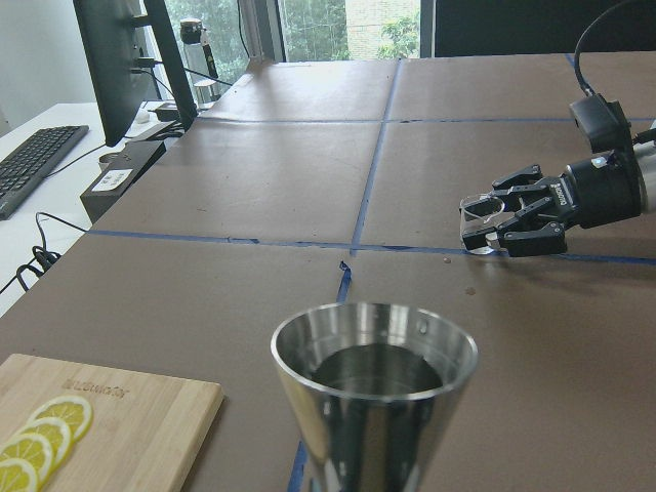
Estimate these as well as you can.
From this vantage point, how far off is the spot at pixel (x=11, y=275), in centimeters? It's about 80.1 centimeters away.
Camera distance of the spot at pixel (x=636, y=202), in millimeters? The spot at pixel (x=636, y=202) sits about 476 millimeters away.
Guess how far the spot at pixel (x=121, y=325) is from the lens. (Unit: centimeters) That's 53.9 centimeters.
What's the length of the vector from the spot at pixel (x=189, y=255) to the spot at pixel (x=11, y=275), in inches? approx 15.3 inches
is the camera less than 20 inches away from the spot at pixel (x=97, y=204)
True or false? False.
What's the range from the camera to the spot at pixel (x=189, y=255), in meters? That's 0.632 meters.
